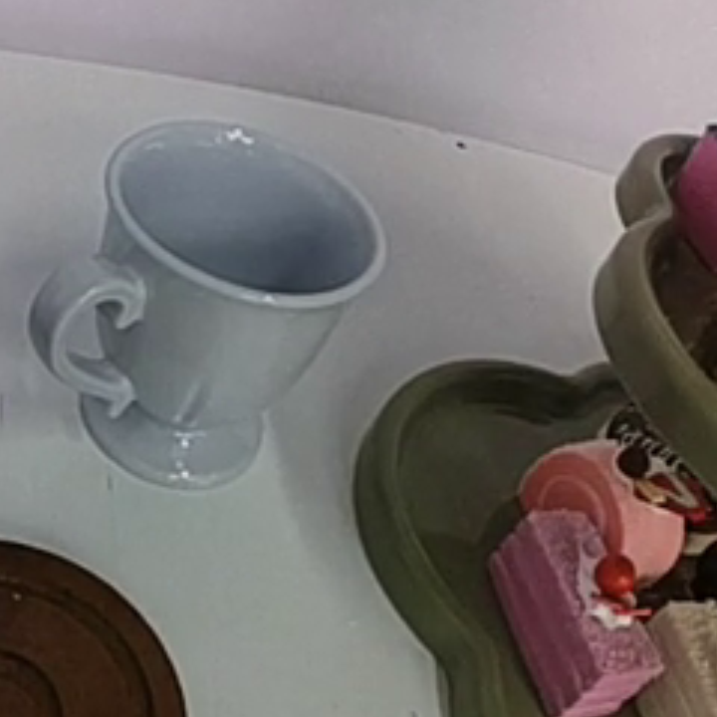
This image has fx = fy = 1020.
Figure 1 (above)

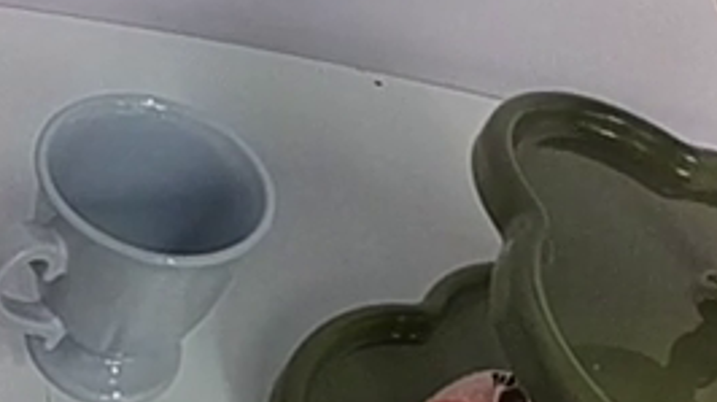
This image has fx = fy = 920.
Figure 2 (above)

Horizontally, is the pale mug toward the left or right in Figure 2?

Left

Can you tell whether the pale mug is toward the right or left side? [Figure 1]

Left

